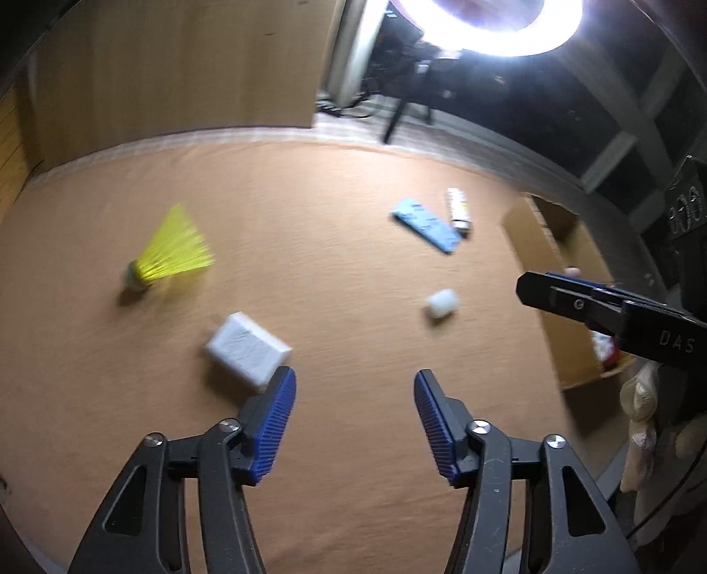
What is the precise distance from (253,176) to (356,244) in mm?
148

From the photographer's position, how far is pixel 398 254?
26.8 cm

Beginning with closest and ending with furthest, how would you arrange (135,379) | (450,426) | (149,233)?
(450,426)
(135,379)
(149,233)

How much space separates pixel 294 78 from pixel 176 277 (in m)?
0.312

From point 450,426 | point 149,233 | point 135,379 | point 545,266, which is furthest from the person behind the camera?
point 545,266

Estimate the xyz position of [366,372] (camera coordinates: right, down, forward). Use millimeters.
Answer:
(8, 55, 205)

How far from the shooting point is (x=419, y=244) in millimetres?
282

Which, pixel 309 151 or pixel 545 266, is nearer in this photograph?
pixel 545 266

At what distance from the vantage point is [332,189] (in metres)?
0.291

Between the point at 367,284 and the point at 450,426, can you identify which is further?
the point at 367,284

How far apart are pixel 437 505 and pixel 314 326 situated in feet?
0.584

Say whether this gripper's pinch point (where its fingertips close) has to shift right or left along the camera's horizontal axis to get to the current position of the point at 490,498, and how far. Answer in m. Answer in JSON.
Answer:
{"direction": "right", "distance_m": 0.031}

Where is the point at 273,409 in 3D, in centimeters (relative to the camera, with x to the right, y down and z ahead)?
(-2.8, 3.7, 8.5)

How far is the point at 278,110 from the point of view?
0.316m

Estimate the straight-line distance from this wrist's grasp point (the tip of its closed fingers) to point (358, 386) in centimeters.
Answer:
7.4

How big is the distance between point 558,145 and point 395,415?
89.0 cm

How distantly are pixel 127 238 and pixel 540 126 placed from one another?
90.8 centimetres

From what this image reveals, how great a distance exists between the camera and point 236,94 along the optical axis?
10.94 inches

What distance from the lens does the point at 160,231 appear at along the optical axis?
0.164 meters

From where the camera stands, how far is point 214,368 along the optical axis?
17.7 centimetres

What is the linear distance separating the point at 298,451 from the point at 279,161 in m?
0.311

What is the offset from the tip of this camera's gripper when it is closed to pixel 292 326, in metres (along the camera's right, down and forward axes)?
(-0.049, -0.016, 0.078)

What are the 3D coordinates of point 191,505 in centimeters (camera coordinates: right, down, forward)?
(-11.6, 14.4, 12.4)

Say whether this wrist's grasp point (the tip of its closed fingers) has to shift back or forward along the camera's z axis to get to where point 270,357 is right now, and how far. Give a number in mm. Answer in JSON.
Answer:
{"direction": "forward", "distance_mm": 40}

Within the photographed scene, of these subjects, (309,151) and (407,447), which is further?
(309,151)

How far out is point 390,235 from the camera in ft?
0.910

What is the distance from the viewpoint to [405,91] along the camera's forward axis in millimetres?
327
